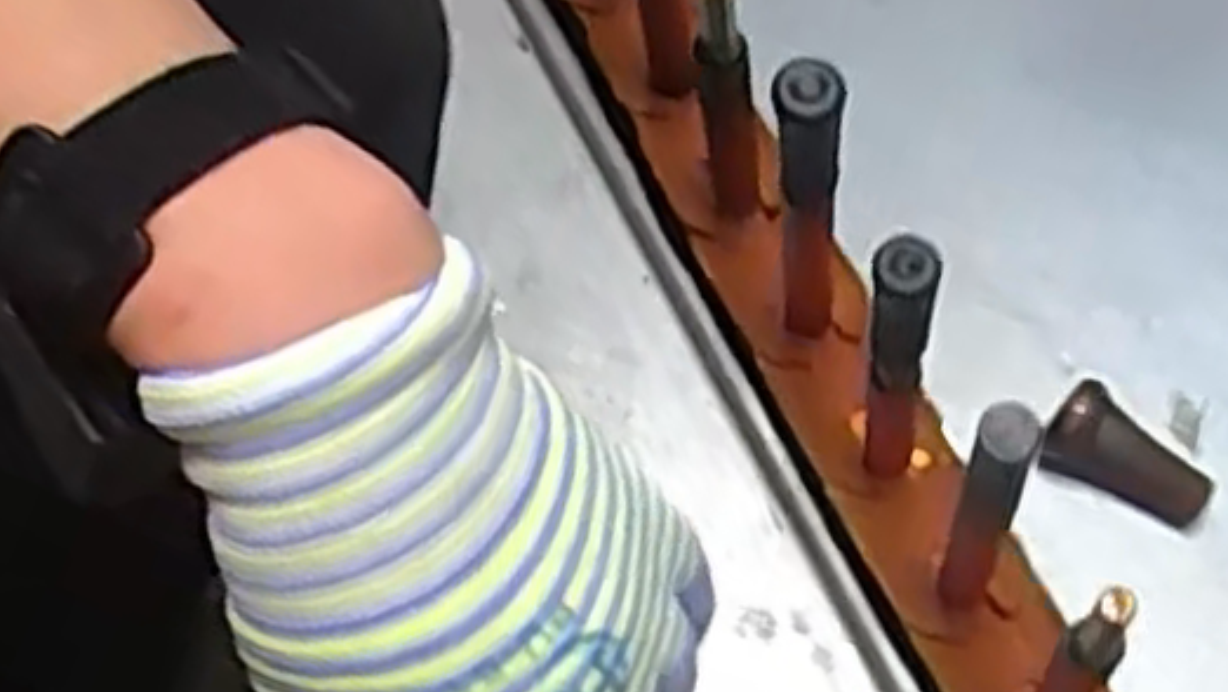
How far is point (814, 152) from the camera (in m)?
0.431
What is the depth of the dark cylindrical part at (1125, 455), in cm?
54.9
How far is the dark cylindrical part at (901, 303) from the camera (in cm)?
42.9
